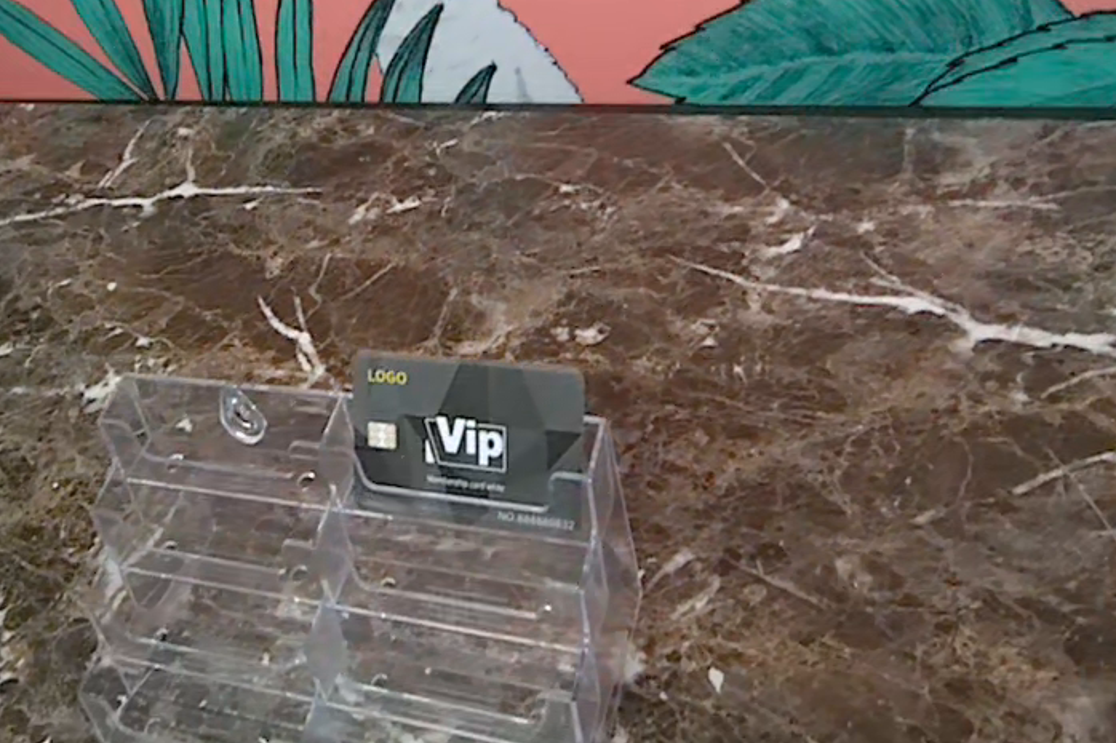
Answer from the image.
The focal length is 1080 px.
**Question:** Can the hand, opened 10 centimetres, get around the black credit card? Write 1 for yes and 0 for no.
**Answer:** 1

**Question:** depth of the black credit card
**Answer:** 37.4 centimetres

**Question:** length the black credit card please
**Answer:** 8.5 centimetres

